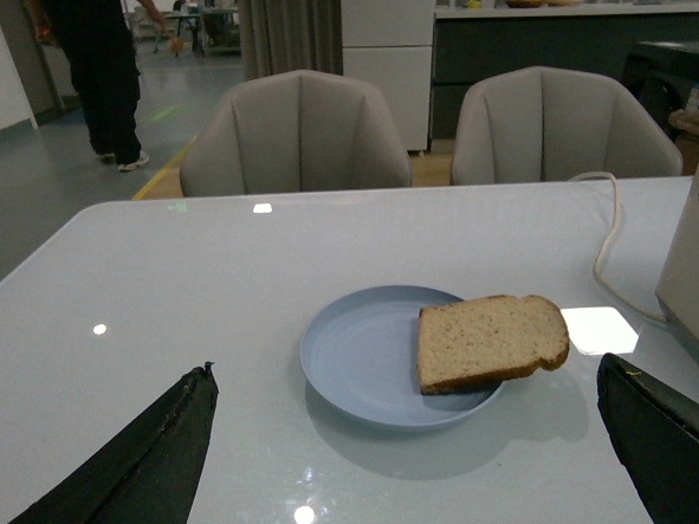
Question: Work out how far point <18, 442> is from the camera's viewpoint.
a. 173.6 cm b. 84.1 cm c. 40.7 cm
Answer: c. 40.7 cm

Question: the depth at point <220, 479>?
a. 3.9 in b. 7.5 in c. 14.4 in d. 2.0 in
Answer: c. 14.4 in

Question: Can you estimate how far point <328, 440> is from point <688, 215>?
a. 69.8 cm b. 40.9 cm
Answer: b. 40.9 cm

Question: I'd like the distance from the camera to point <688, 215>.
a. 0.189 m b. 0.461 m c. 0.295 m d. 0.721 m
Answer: b. 0.461 m

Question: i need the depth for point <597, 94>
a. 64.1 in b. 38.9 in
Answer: b. 38.9 in

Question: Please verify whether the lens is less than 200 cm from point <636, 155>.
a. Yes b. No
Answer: a. Yes

